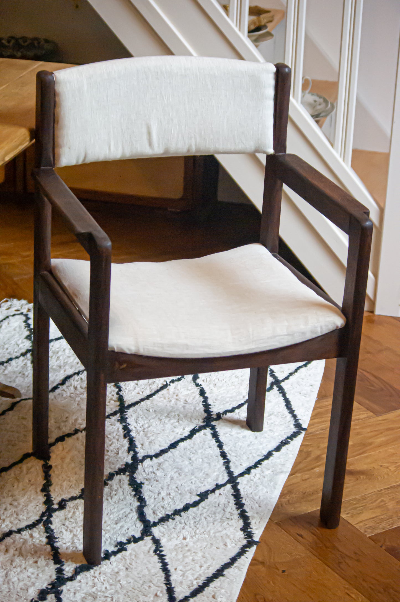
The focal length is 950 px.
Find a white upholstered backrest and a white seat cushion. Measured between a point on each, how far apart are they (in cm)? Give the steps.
White upholstered backrest: at (162, 109), depth ≈ 190.2 cm
White seat cushion: at (205, 304), depth ≈ 179.7 cm
Difference in the image plane ≈ 39.9 cm
Depth difference = 190.2 − 179.7 = 10.5 cm
Total distance = √(difference in the image plane² + depth difference²) = √(39.9² + 10.5²) = 41.3 cm
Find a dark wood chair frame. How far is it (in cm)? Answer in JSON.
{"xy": [173, 366], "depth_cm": 168.5}
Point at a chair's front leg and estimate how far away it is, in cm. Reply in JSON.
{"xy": [94, 464], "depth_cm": 169.4}
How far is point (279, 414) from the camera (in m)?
2.28
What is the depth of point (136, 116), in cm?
187.7
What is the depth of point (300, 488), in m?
2.03
